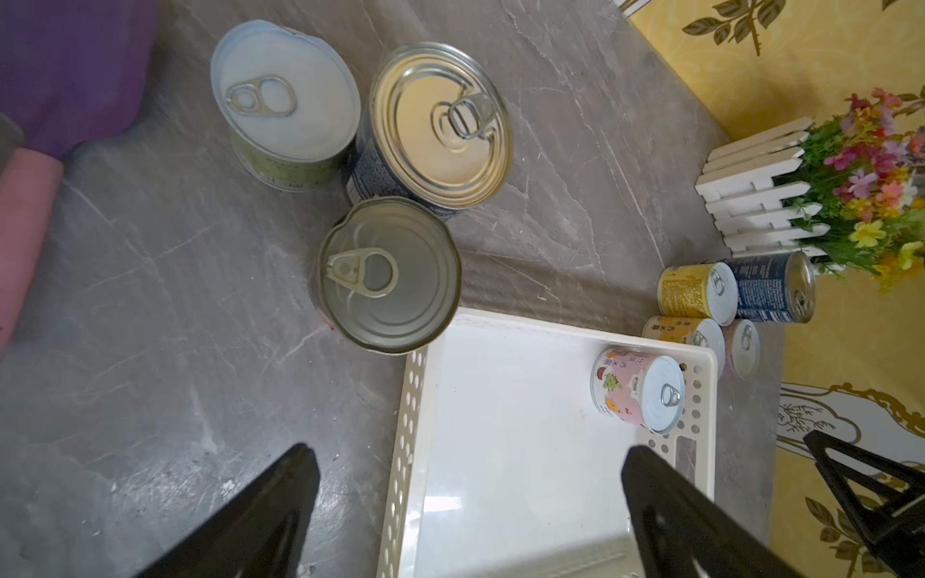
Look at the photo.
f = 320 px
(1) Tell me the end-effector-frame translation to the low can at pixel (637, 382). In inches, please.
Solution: 6.8 in right, then 5.7 in down, then 7.3 in forward
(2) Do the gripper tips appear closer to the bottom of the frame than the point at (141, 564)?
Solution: no
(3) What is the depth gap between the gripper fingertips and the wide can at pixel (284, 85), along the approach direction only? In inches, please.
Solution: 5.9 in
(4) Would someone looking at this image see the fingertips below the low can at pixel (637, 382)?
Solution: yes
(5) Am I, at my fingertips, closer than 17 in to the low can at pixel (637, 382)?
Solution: yes
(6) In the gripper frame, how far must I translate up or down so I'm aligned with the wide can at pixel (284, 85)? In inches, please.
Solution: 3.8 in up
